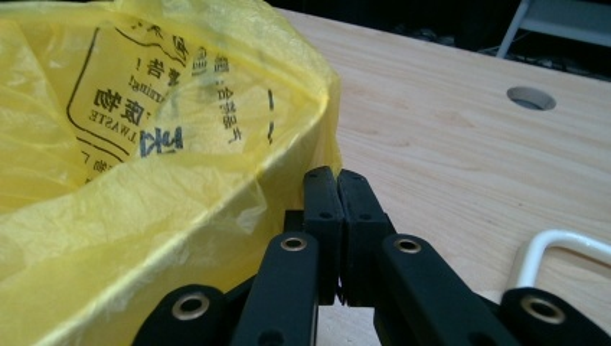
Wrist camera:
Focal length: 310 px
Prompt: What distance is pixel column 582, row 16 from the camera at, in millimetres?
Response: Its depth is about 1336 millimetres.

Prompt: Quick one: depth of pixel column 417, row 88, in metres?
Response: Looks like 0.367 metres.

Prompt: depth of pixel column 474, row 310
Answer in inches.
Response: 2.0 inches.

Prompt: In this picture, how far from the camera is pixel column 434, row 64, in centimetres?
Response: I'd say 40.8 centimetres.

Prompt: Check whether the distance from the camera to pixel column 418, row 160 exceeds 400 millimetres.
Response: no

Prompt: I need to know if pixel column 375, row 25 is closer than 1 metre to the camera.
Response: no

